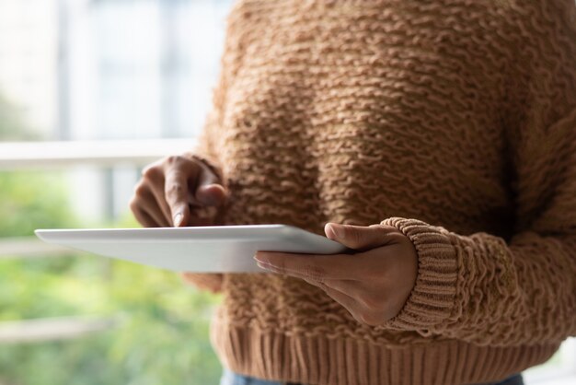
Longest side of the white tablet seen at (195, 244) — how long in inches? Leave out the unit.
10.4

